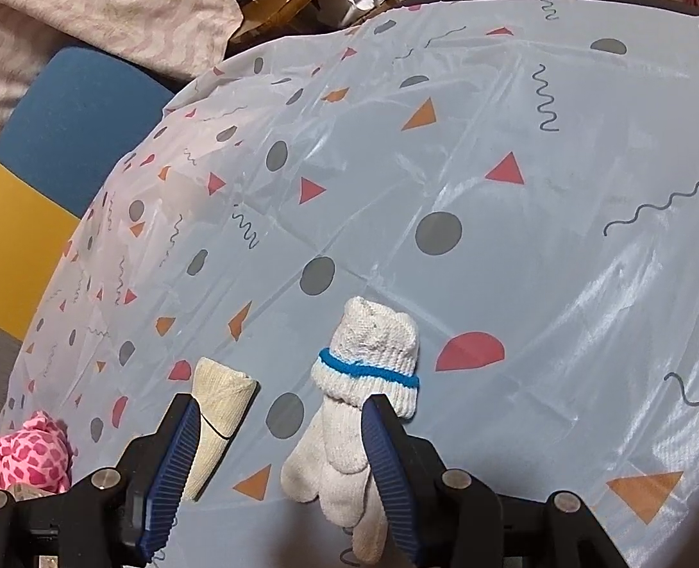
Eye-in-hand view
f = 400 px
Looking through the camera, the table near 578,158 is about 0.200 metres away.
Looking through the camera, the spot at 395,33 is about 0.376 metres away.
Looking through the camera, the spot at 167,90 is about 0.784 metres away.
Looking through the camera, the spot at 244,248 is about 0.350 metres away.
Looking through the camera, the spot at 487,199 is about 0.228 metres away.
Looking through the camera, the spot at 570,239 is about 0.185 metres away.
